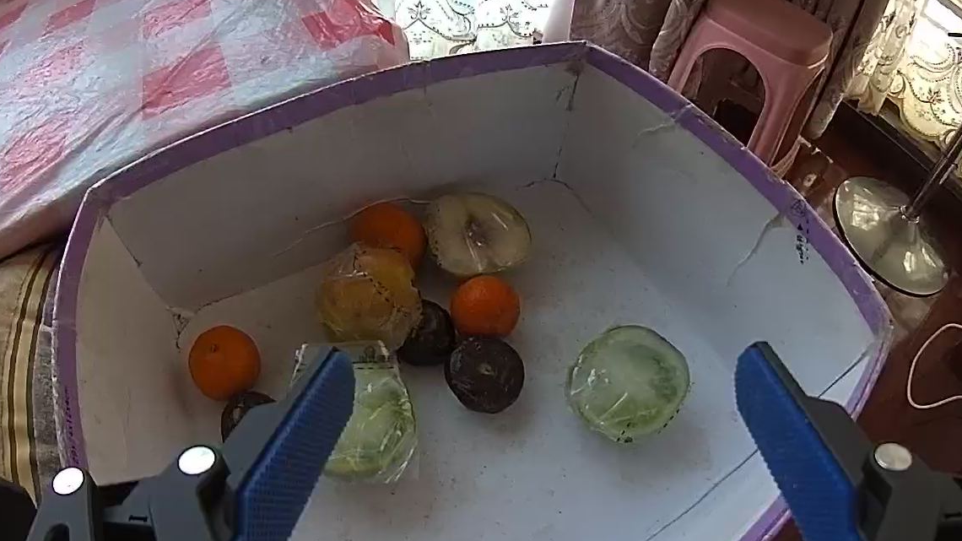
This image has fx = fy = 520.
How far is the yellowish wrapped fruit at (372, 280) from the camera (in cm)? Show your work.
Real size ≈ 4.9 cm
Edges: (363, 342), (377, 247)
Size in the image = √((377 - 363)² + (342 - 247)²) = 96 px
Depth = focal length × real size / size in the image = 520 × 4.9 / 96 = 26.5 cm
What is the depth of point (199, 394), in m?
0.232
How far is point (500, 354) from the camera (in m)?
0.264
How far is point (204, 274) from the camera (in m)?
0.257
